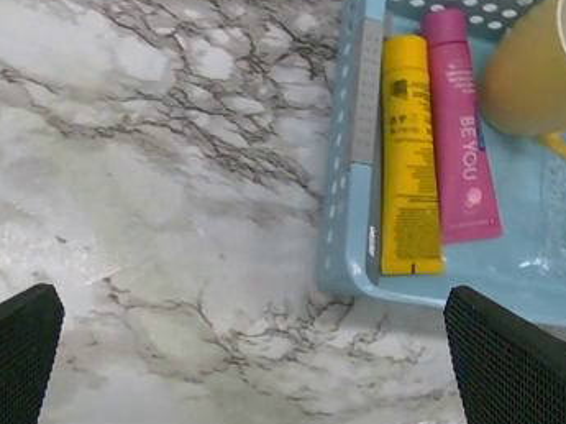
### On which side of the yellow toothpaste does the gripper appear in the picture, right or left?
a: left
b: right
a

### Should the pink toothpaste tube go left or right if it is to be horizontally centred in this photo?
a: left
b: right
a

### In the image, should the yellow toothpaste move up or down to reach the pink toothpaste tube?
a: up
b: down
a

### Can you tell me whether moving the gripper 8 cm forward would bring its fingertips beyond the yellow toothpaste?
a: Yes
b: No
b

